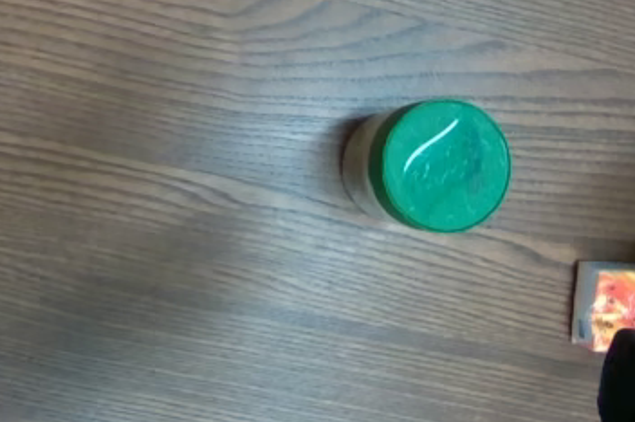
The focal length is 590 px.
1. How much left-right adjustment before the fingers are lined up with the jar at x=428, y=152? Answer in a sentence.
To line the gripper up with the jar at x=428, y=152, it needs to move 7.5 cm right.
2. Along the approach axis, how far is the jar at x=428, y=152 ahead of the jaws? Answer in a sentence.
The axial distance from the jaws to the jar at x=428, y=152 is 18.1 cm.
